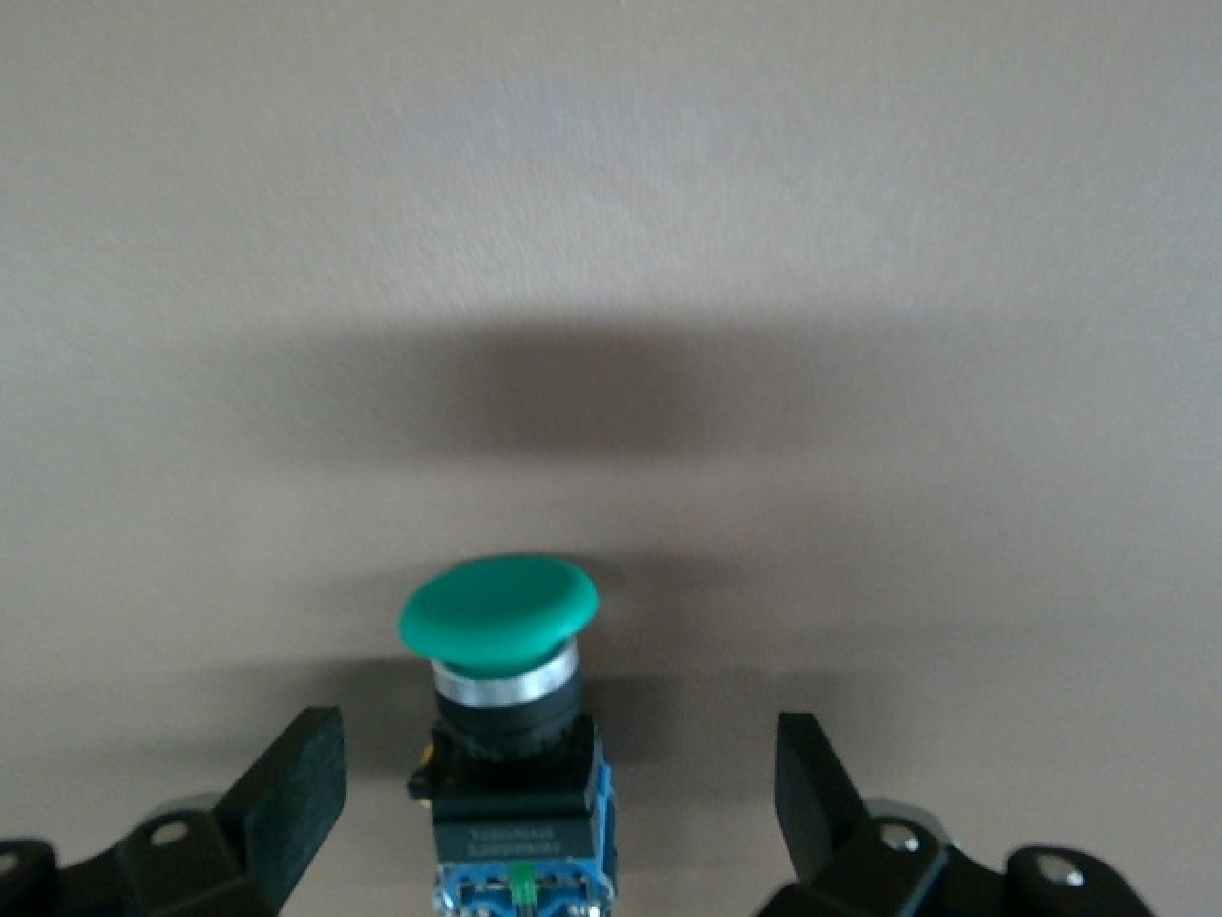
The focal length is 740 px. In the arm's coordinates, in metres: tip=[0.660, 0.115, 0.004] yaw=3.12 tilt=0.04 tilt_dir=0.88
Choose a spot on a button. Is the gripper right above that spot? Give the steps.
Button: pixel (501, 717)
Where the gripper would land: (567, 730)
Offset right in the picture ~ -0.011 m
Offset up in the picture ~ 0.015 m
Picture right, in the arm's axes = (cos(yaw), sin(yaw)) = (cos(3.12), sin(3.12)) = (-1.000, 0.022)
Picture up, in the arm's axes = (-sin(yaw), cos(yaw)) = (-0.022, -1.000)
Move = offset right * picture right + offset up * picture up = -0.011 * (-1.000, 0.022) + 0.015 * (-0.022, -1.000) = (0.011, -0.015) m
New position = tip + move = (0.660, 0.115) + (0.011, -0.015) = (0.671, 0.100) m
Length of the move = sqrt(0.011**2 + (-0.015)**2) = 0.019 m
Lined up (within 0.02 m)? 0.019 < 0.02, so yes
